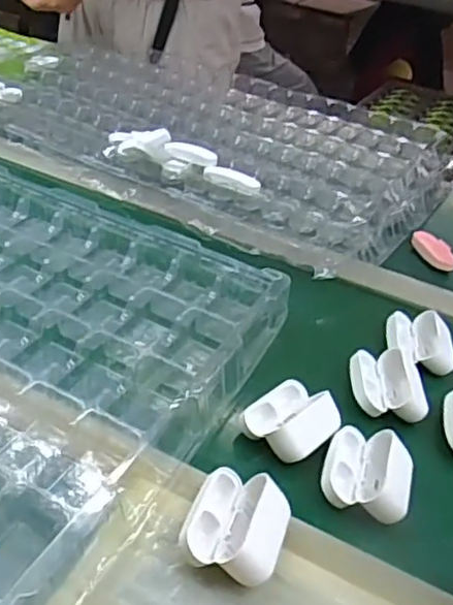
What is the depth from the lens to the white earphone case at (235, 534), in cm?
37.7
